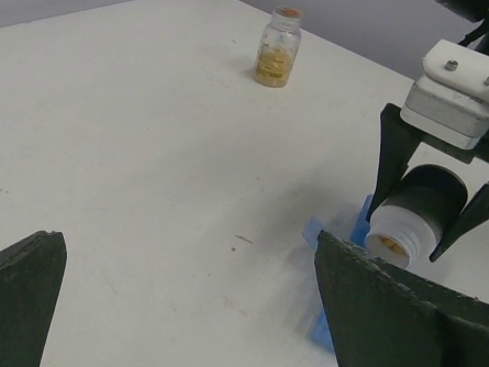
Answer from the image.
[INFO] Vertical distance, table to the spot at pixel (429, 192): 87 mm
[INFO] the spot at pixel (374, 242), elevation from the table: 49 mm
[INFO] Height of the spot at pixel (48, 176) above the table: 0 mm
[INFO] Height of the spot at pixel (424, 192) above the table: 86 mm
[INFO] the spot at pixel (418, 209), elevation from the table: 82 mm
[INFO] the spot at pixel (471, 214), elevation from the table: 93 mm
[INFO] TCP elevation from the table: 162 mm
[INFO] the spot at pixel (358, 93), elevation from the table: 0 mm
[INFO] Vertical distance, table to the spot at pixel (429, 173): 87 mm
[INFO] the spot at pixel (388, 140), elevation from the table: 116 mm
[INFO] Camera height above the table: 275 mm
